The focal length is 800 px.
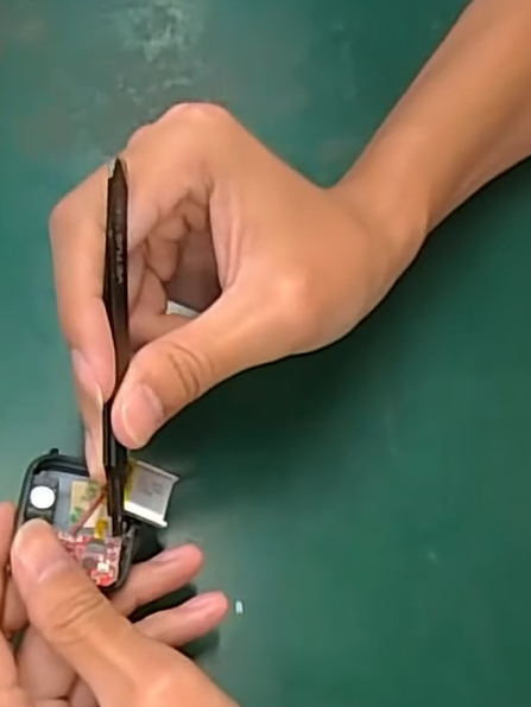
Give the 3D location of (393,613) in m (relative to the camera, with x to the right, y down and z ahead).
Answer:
(0.046, 0.093, 0.285)

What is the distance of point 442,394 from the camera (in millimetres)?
333

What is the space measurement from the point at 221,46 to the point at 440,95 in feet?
0.40

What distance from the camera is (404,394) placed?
32.8cm

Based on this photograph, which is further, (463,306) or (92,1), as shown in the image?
(92,1)

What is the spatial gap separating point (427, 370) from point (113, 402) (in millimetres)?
153

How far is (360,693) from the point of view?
0.886 feet

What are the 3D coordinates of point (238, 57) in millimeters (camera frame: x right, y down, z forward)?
(-15, -135, 406)

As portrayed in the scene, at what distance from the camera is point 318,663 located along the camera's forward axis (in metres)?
0.27

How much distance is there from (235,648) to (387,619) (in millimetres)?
56

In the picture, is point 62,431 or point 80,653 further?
point 62,431

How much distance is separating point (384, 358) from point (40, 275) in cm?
14.4

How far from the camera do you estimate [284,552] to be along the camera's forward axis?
0.29 m

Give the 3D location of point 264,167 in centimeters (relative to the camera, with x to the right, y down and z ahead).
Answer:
(-0.2, -5.5, 25.9)

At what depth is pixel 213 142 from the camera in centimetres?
24.4

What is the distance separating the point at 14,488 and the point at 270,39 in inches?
9.94

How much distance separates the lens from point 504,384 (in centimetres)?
34.4

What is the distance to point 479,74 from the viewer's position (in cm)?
34.1

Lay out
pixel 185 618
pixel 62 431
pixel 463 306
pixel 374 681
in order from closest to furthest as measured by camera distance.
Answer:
pixel 185 618, pixel 374 681, pixel 62 431, pixel 463 306

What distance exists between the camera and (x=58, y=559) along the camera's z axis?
0.22m

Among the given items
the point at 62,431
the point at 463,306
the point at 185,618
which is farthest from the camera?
the point at 463,306

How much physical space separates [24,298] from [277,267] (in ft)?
0.43

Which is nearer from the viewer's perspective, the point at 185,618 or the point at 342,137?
the point at 185,618
